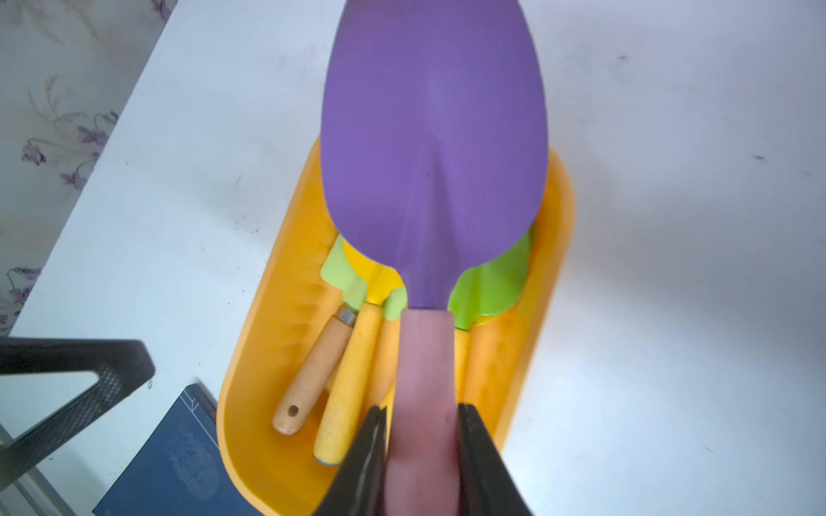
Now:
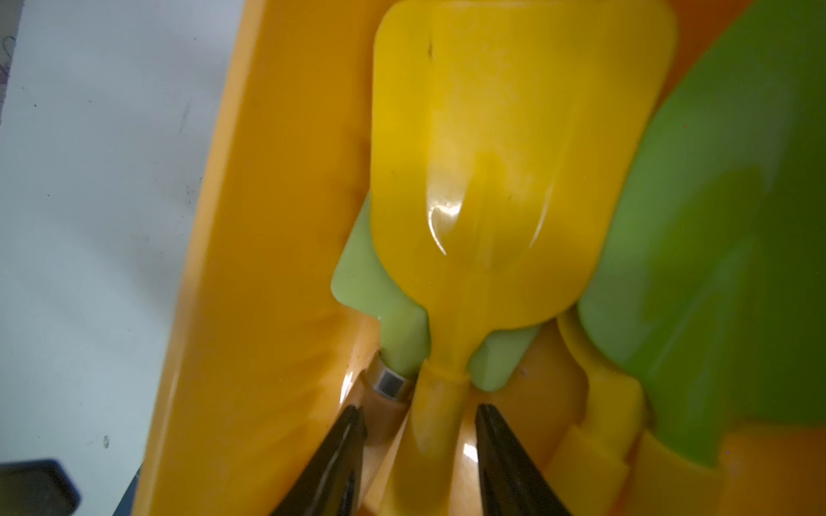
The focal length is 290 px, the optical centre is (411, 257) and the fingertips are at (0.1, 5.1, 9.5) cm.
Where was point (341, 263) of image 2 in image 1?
[327, 260]
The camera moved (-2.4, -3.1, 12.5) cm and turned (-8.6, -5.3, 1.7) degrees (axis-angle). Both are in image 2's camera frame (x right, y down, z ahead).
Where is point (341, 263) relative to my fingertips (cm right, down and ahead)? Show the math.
In image 1: (327, 260)
Lens distortion: small
Without the rotation = (327, 260) rotated by (8.6, 5.3, -1.7) degrees = (354, 219)
Parallax in y = 219 − 263 = -44 px
Pixels from centre = 219 − 257 = -38 px
Depth = (focal length × move down − pixels from centre × move ahead) / parallax = (290 × (-3.1) − (-38) × 12.5) / (-44) = (-899 − (-475)) / (-44) = -424 / (-44) = 9.6 cm
Right of the camera = (x − centre x) × depth / focal length = (341 − 411) × 9.6 / 290 = -2.3 cm
Down from the camera = (y − centre y) × depth / focal length = (263 − 257) × 9.6 / 290 = 0.2 cm
From the fingertips = (right, down, depth) − fingertips = (-2.3, 0.2, 9.6) − (0.1, 5.1, 9.5) = (-2.4, -4.9, 0.1) cm
Would the fingertips close on that exact spot? no
